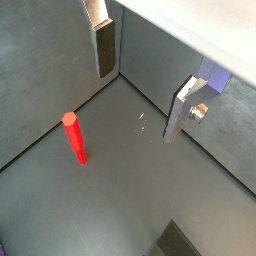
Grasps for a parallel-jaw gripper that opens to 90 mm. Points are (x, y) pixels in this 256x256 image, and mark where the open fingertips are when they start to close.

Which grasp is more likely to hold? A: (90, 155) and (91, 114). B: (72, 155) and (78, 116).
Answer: B

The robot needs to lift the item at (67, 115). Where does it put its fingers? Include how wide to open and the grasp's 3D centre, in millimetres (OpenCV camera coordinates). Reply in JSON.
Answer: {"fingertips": [[61, 141], [86, 128]], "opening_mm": 43, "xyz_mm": [-85, 7, 264]}

